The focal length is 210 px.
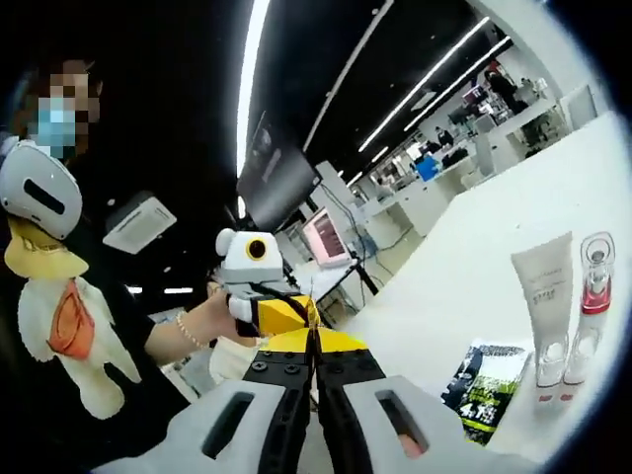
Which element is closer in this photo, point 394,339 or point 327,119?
point 394,339

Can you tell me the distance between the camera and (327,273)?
3.075 ft

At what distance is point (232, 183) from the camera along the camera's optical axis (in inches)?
136.62

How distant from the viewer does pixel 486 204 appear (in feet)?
1.987

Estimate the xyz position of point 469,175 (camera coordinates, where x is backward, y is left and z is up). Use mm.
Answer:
(-1942, -1896, 757)

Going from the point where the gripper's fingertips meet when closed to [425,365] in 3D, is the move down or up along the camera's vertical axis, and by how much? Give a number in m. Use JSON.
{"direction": "down", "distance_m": 0.169}

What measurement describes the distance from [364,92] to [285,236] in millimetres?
3698

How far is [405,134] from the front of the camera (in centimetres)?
464.6

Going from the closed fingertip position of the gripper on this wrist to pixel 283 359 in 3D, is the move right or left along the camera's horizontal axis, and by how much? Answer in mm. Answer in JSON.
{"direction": "left", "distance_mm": 24}

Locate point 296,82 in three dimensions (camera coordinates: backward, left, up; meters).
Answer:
(-2.227, 0.224, 2.070)

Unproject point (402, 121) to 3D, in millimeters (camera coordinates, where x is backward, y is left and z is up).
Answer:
(-4538, -2334, 3040)

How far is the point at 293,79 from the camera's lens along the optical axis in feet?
7.034

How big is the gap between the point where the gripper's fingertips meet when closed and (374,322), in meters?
0.492

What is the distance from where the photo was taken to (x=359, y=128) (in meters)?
4.550

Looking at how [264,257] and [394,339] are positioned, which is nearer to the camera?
[264,257]

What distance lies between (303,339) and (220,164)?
10.741 feet

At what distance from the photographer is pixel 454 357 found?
240 mm

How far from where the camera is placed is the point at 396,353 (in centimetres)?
36.7

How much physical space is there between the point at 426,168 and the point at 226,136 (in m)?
2.729

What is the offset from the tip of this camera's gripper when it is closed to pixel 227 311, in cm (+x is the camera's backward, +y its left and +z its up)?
(-14.4, 13.6, -5.2)

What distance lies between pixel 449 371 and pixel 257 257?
0.339 meters

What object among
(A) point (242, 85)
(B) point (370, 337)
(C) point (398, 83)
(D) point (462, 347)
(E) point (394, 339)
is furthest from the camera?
(C) point (398, 83)

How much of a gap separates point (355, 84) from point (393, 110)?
1.774 metres

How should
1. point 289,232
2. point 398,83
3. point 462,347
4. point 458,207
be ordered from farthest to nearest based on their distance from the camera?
point 289,232 > point 398,83 > point 458,207 > point 462,347

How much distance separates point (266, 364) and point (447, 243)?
0.755 meters

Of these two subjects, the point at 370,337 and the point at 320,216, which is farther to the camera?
the point at 320,216

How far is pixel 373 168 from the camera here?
509.0 centimetres
